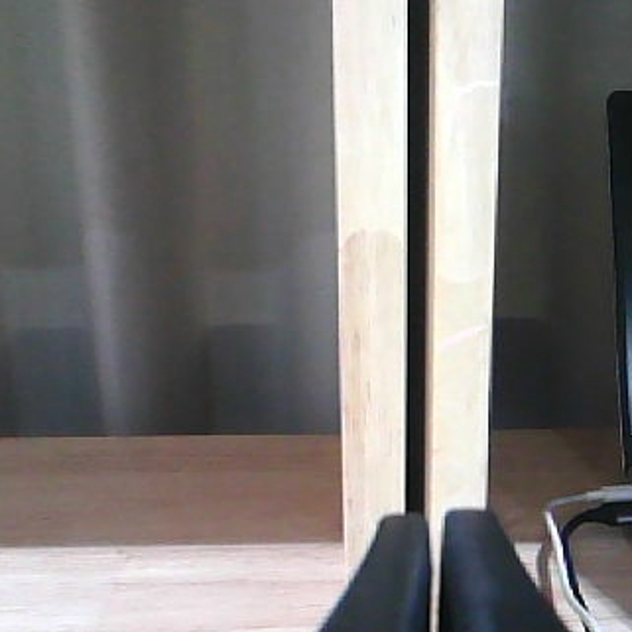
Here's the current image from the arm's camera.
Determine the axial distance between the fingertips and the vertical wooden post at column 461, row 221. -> The gripper's remaining advance to be level with the vertical wooden post at column 461, row 221 is 5.9 inches.
